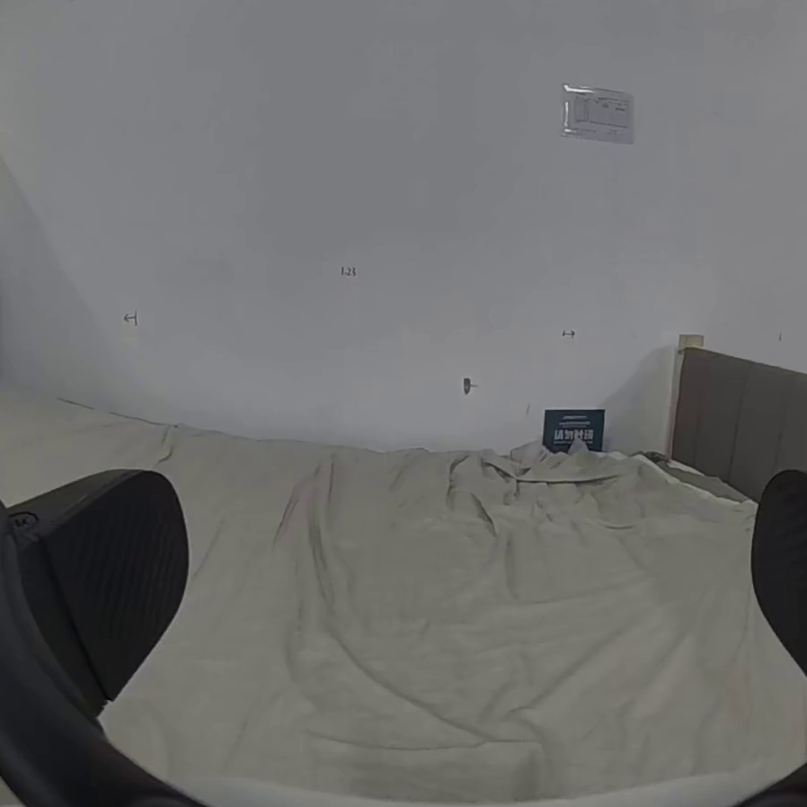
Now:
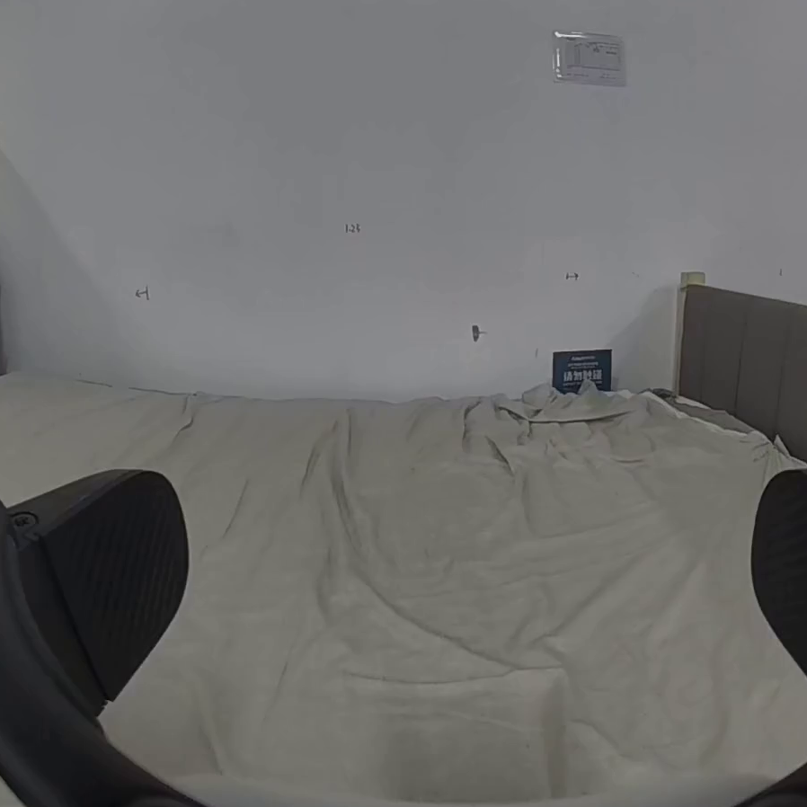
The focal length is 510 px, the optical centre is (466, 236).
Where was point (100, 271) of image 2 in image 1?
[90, 292]
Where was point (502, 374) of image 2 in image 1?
[490, 430]
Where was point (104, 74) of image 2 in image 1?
[111, 93]
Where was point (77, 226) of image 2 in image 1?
[71, 243]
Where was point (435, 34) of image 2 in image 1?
[444, 81]
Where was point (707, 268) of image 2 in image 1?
[706, 331]
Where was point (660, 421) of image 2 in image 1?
[651, 485]
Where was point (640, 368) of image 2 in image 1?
[632, 431]
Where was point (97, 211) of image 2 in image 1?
[92, 231]
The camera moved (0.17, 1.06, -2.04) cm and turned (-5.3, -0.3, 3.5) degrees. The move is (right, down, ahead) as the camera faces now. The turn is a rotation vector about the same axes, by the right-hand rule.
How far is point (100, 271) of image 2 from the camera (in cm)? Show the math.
In image 1: (90, 292)
Lens distortion: too large to triangulate
Estimated depth ≈ 128.6 cm
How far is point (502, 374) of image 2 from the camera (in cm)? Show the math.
In image 1: (490, 430)
Lens distortion: too large to triangulate
Estimated depth ≈ 138.9 cm
